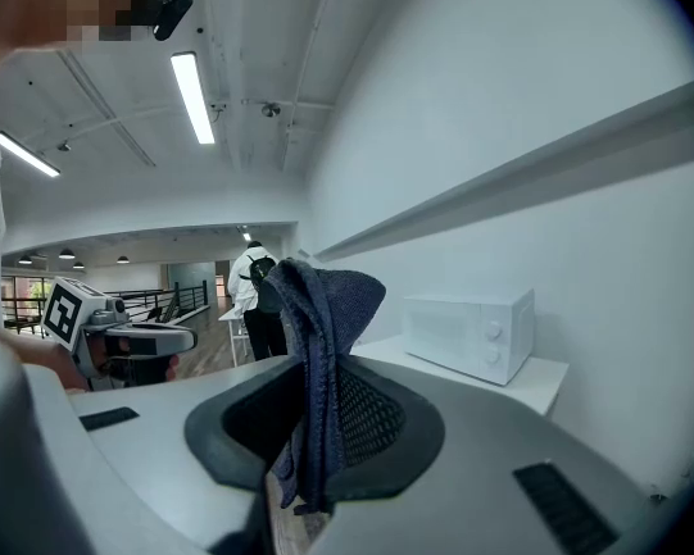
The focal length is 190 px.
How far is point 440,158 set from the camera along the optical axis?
849mm

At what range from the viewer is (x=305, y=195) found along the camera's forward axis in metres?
3.513

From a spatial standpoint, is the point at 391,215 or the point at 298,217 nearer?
the point at 391,215

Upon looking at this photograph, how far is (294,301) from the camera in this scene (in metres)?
0.096

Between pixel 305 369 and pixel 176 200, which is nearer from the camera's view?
pixel 305 369

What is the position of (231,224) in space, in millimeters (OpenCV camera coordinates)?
(-2101, -948, 3066)

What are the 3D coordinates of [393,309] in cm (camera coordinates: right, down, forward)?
(40.5, 28.1, 169.3)

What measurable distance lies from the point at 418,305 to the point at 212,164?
408.6 cm

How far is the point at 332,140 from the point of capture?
2.023 meters

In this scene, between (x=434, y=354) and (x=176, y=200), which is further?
(x=176, y=200)

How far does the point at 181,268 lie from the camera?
159.96 inches

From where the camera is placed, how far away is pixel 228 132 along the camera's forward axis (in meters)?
2.068

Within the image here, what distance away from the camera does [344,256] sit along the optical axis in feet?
8.345

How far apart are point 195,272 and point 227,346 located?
2.605 m

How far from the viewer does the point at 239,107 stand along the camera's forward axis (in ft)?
5.387

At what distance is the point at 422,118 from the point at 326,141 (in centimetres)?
178.8

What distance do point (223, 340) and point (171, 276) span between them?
2596mm
